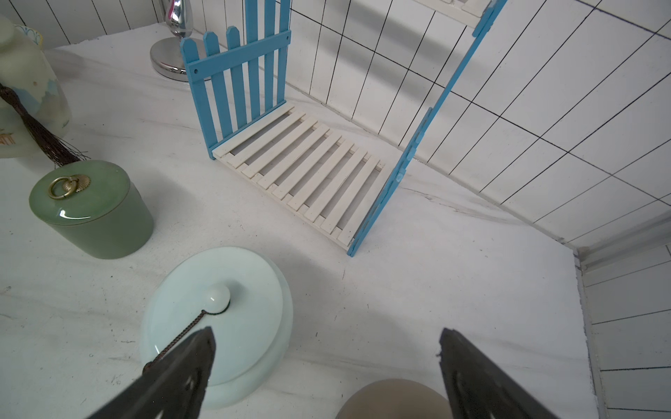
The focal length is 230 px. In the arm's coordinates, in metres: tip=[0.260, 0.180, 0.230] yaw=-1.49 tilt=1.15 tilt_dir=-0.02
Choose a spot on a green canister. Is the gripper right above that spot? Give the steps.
Green canister: pixel (87, 199)
Spot straight below the gripper: (285, 386)
Gap right in the image ≈ -0.224 m
Gap up in the image ≈ 0.134 m
Image right, in the arm's axes = (cos(yaw), sin(yaw)) = (cos(-1.49), sin(-1.49)) = (0.081, -0.997)
Image up, in the arm's axes = (-sin(yaw), cos(yaw)) = (0.997, 0.081)
Move = gap right × image right + gap up × image up = -0.224 × (0.081, -0.997) + 0.134 × (0.997, 0.081) = (0.115, 0.234) m
Goal = tip + move = (0.260, 0.180) + (0.115, 0.234) = (0.375, 0.414) m
Length of the move = √(0.115² + 0.234²) = 0.261 m
Lined up (within 0.02 m)? 0.261 ≥ 0.02, so no
